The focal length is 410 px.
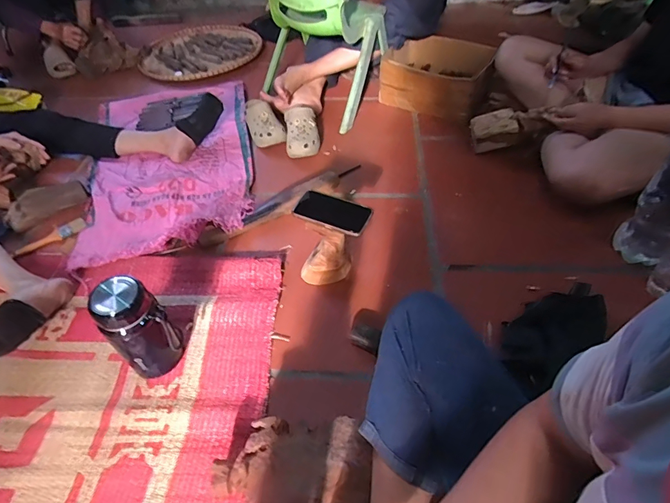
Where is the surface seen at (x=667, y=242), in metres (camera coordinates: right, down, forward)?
(0.685, -0.018, 0.846)

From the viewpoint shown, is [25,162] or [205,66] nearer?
[25,162]

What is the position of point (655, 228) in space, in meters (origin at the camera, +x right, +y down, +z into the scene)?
(0.657, -0.047, 0.842)

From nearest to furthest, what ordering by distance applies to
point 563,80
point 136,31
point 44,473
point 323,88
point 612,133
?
point 44,473, point 612,133, point 563,80, point 323,88, point 136,31

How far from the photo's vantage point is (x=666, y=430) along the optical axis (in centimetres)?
21.9

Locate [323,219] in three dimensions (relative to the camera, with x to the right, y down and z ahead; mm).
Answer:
(-23, -61, 774)

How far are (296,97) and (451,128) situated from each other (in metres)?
0.497

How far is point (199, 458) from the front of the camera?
679 millimetres

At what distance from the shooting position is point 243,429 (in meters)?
0.705

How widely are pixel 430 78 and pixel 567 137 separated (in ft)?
1.356

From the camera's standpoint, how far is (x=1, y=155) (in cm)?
106.5

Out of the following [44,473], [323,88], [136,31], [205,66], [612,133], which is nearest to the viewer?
[44,473]

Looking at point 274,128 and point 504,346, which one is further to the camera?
point 274,128

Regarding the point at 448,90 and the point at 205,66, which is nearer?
the point at 448,90

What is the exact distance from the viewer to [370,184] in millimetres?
1134

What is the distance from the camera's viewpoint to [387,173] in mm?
1137

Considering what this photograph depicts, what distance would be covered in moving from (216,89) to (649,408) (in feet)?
4.943

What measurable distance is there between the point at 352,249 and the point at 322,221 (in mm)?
190

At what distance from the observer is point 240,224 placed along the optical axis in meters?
0.981

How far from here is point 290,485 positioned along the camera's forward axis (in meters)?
0.572

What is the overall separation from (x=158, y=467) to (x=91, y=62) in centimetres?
147.0

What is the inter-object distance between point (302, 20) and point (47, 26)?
1000 mm

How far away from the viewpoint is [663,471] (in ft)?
0.706
